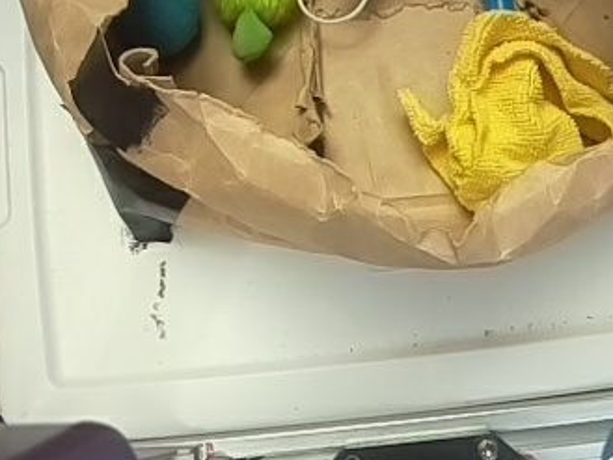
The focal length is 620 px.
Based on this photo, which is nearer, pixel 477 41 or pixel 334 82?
pixel 477 41

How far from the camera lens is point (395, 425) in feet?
0.911

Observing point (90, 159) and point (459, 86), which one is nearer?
point (459, 86)

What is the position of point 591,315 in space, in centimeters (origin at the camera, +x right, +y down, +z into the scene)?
(13.0, 3.9, 27.2)

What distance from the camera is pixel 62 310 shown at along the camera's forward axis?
0.984ft

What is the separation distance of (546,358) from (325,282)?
0.108 meters

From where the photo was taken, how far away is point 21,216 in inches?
12.12

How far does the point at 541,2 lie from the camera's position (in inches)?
10.93

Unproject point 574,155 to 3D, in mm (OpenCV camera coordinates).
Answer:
(73, -21, 163)

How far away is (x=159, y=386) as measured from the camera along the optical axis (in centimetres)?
29.1

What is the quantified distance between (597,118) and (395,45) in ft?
0.327

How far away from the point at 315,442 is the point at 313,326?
5.3 cm

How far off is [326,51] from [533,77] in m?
0.101

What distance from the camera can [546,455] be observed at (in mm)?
267

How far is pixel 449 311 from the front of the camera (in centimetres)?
28.0

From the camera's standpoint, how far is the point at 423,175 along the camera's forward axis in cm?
28.1

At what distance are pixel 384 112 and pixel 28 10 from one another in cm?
15.2

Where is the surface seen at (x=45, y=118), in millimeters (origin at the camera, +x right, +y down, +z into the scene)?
(-131, -56, 313)

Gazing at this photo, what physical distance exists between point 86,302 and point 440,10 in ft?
0.720

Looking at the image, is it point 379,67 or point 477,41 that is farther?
point 379,67

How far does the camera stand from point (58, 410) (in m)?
0.294
